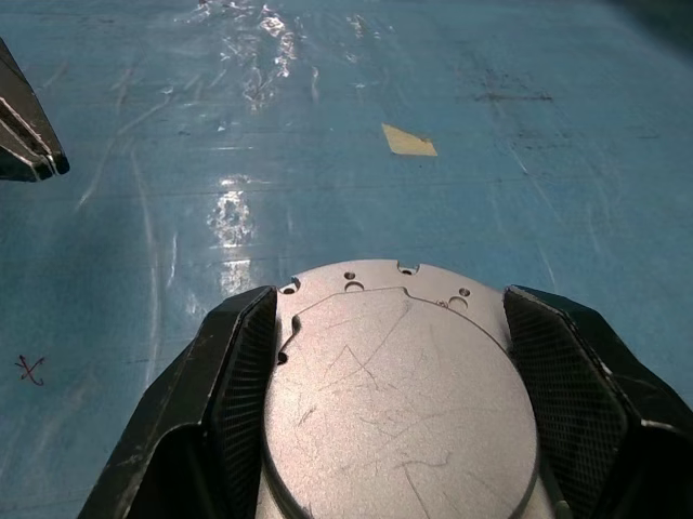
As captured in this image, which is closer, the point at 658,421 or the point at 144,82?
the point at 658,421

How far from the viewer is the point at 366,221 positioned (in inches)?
7.29

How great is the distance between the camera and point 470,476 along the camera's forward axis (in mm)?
71

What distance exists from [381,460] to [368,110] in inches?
8.32

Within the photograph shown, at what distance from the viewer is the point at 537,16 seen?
38.4 cm

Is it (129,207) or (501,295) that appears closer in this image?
(501,295)

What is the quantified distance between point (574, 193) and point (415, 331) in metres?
0.165

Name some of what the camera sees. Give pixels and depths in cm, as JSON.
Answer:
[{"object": "lid", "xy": [402, 407], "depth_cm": 8.0}]

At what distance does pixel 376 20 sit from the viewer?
33.9 cm

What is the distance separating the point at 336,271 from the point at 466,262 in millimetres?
81

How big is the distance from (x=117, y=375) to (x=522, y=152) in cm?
21.9

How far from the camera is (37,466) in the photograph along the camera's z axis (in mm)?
114

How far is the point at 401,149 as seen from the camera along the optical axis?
223mm

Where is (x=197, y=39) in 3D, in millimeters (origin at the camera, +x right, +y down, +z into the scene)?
(-96, -149, 286)

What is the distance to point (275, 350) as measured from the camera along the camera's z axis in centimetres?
9.4

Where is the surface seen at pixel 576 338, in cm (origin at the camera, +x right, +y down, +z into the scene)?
(4.1, 1.4, 7.4)

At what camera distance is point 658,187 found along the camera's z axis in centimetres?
22.4

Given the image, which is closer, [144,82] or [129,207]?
[129,207]
